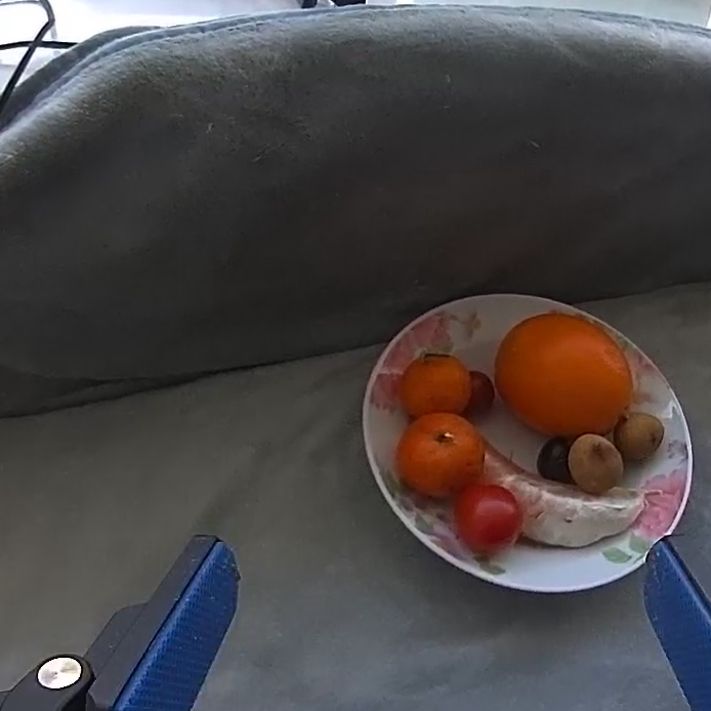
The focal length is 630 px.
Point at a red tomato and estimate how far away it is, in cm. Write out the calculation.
Pixel: (488, 515)
Opposite edges: (468, 487), (505, 547)
Apparent span = √((505 - 468)² + (547 - 487)²) = 70 px
True span ≈ 3.2 cm
Depth = focal length × true span / apparent span = 630 × 3.2 / 70 = 28.8 cm
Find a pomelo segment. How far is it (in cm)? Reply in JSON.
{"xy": [572, 512], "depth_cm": 29.1}
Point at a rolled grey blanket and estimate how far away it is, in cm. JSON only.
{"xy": [267, 184], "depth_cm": 24.9}
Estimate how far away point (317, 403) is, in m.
0.348
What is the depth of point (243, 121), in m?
0.225
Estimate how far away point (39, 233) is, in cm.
21.6
